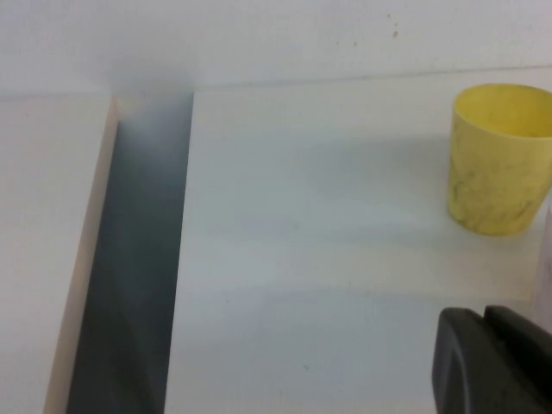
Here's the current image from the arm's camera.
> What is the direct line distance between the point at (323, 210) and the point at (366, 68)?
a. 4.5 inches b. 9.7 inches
b.
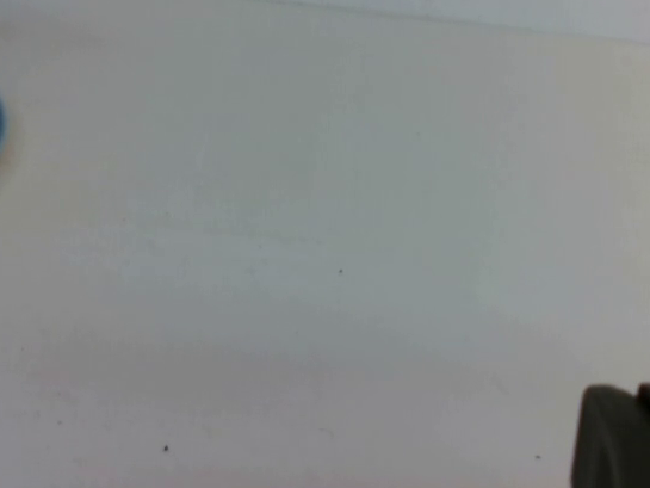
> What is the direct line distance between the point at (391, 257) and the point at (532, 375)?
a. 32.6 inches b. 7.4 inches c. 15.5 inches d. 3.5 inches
d.
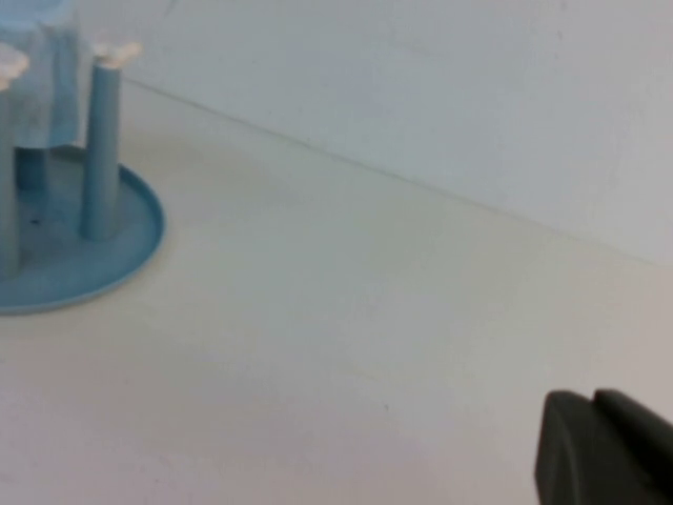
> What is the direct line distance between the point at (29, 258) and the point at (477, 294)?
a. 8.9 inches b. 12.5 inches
b.
